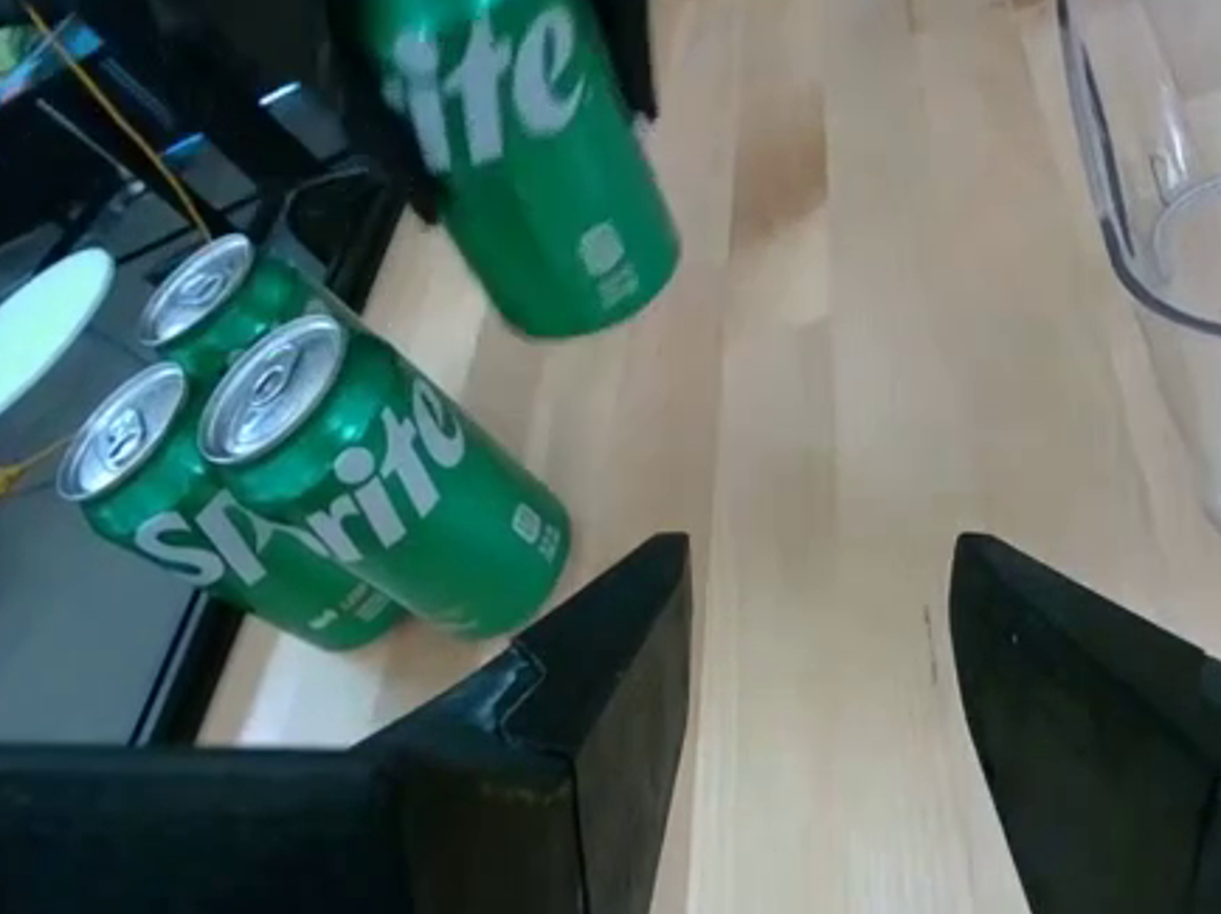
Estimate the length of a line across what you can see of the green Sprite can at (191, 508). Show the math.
True size ≈ 11.5 cm
Endpoints: (100, 408), (316, 645)
Apparent size = √((316 - 100)² + (645 - 408)²) = 321 px
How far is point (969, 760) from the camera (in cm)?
23.7
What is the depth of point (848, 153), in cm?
40.7
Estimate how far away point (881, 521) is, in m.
0.290
